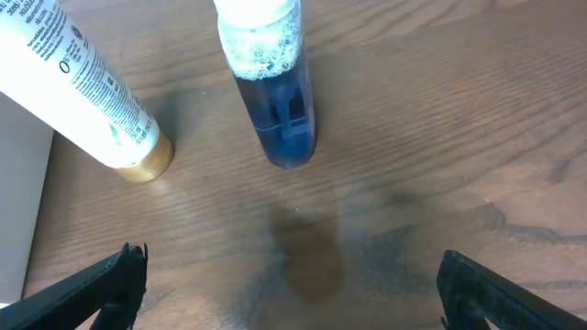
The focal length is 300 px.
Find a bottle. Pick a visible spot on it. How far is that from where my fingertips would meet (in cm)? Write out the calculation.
Where the fingertips would meet: at (290, 273), depth: about 9.5 cm
Bottle: at (60, 81), depth: about 15.5 cm
Forward = object depth - fingertip depth = 15.5 - 9.5 = 6.0 cm
Right of the fingertips: about -12.1 cm
Down from the fingertips: about -7.8 cm
Distance = sqrt(forward^2 + right^2 + down^2) = sqrt(6.0^2 + (-12.1)^2 + (-7.8)^2) = 15.6 cm
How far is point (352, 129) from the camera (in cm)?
23.5
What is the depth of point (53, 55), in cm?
14.7
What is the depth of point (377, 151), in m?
0.222
